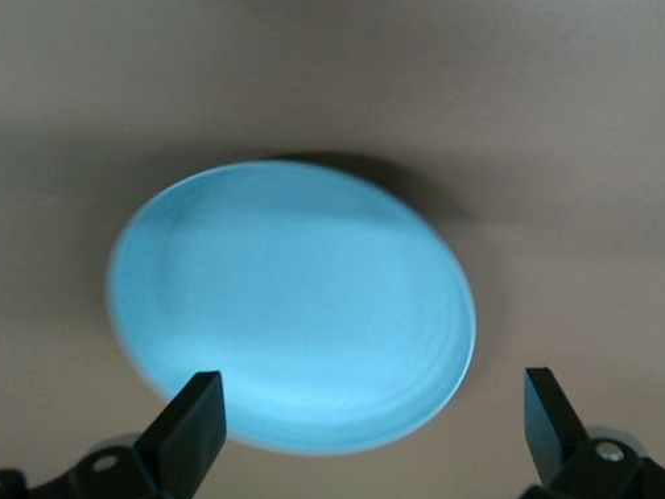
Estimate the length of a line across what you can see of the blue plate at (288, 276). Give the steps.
Real size ≈ 20.5 cm
Opposite edges: (137, 212), (451, 398)
Size in pixels = √((451 − 137)² + (398 − 212)²) = 365 px
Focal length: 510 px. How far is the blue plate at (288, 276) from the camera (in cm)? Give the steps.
Depth = focal length × real size / size in pixels = 510 × 20.5 / 365 = 28.6 cm
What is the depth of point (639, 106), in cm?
24.3
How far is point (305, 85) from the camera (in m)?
0.25
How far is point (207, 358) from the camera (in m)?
0.32
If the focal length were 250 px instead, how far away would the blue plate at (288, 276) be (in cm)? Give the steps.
Depth = focal length × real size / size in pixels = 250 × 20.5 / 365 = 14.0 cm
